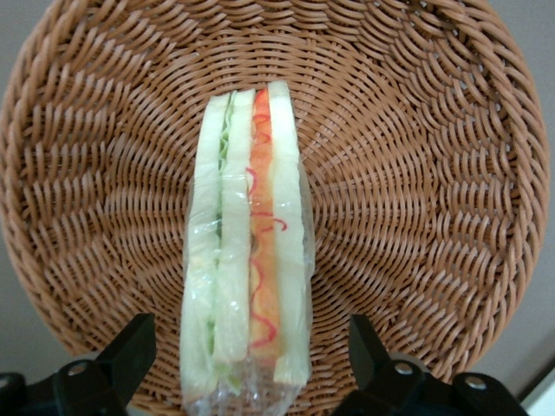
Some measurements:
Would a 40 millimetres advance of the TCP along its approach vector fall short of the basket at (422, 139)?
Yes

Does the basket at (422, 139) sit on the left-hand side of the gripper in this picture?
No

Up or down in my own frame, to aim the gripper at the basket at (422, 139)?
Up

